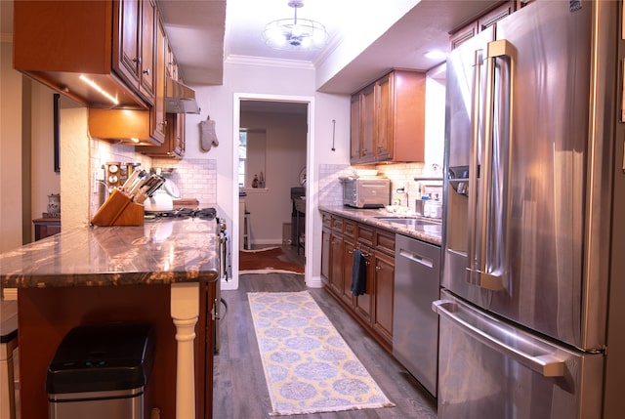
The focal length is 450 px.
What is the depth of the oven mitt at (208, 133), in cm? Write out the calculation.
Edges: (205, 119), (210, 150)
Actual size ≈ 33.1 cm
Size in pixels = √((210 − 205)² + (150 − 119)²) = 31 px
Distance from the camera = focal length × actual size ÷ size in pixels = 450 × 33.1 ÷ 31 = 480.5 cm
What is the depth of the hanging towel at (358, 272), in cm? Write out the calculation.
Edges: (359, 249), (358, 296)
Actual size ≈ 36.2 cm
Size in pixels = √((359 − 358)² + (296 − 249)²) = 47 px
Distance from the camera = focal length × actual size ÷ size in pixels = 450 × 36.2 ÷ 47 = 346.6 cm
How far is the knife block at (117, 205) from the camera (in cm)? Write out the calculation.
Edges: (91, 220), (143, 220)
Actual size ≈ 29.6 cm
Size in pixels = 143 − 91 = 52 px
Distance from the camera = focal length × actual size ÷ size in pixels = 450 × 29.6 ÷ 52 = 256.2 cm
